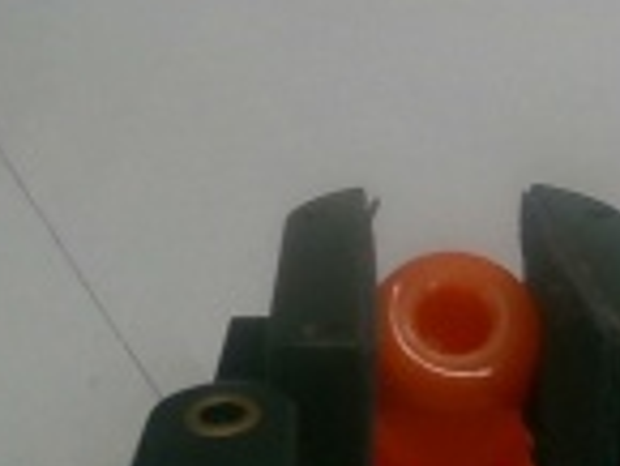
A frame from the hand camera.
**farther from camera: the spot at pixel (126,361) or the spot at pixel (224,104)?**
spot at pixel (224,104)

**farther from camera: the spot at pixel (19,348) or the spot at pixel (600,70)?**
spot at pixel (600,70)

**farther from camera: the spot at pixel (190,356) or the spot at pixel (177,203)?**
spot at pixel (177,203)

